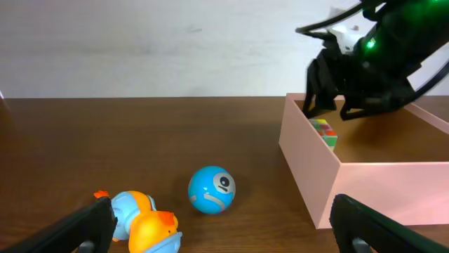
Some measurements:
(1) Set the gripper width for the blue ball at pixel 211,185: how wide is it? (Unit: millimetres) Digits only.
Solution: 54
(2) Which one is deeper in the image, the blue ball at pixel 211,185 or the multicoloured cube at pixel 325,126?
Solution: multicoloured cube
